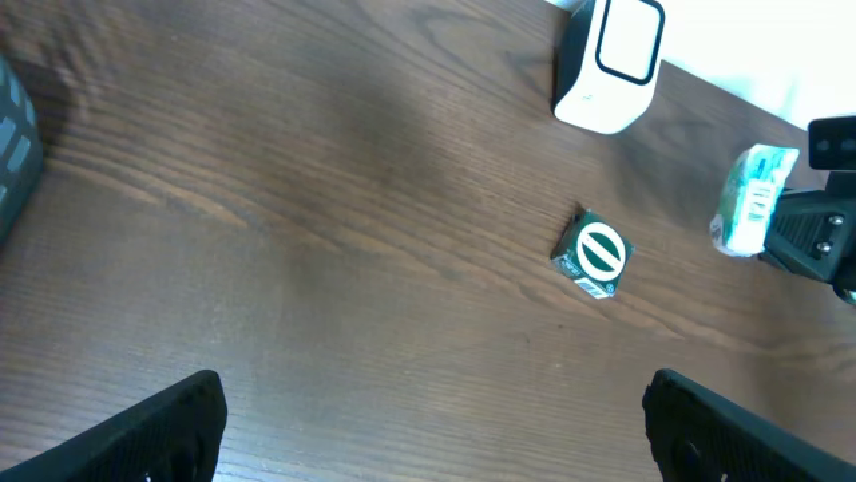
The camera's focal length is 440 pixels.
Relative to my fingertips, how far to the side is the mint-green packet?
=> 22.3 cm to the right.
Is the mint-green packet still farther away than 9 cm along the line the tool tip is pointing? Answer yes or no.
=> Yes.
